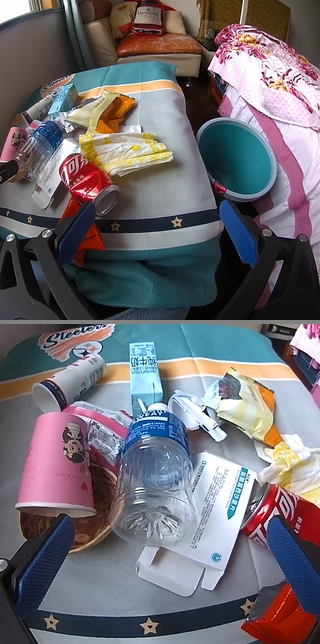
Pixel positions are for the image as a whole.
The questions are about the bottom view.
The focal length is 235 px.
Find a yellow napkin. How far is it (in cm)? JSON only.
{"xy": [309, 471], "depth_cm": 21.3}
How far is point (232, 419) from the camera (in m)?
0.230
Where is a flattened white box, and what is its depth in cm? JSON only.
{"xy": [214, 505], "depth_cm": 20.7}
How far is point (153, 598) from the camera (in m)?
0.176
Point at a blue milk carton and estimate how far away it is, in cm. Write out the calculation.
Position in the image: (144, 376)
Edges: (129, 380), (160, 377)
Size in pixels = √((160 − 129)² + (380 − 377)²) = 31 px
Real size ≈ 3.8 cm
Depth = focal length × real size / size in pixels = 235 × 3.8 / 31 = 28.8 cm
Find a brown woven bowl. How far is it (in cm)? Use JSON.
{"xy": [83, 525], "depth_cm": 21.1}
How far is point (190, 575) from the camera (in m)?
0.190
